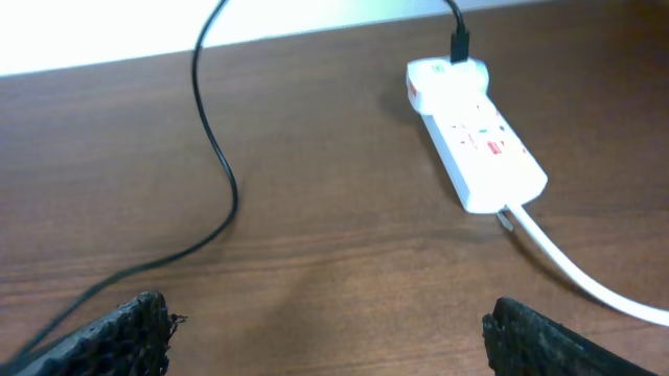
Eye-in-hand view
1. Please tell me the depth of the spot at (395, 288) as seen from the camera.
Around 23.3 centimeters
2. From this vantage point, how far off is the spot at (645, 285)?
Around 21.9 centimeters
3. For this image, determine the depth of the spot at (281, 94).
Around 41.9 centimeters
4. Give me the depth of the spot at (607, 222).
Around 25.3 centimeters
